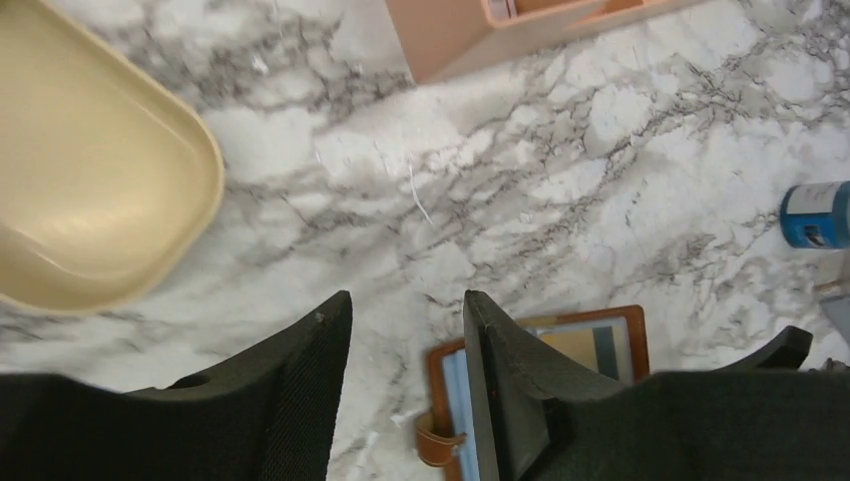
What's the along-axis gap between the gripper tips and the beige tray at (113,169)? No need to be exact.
82 millimetres

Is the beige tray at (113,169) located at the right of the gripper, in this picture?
No

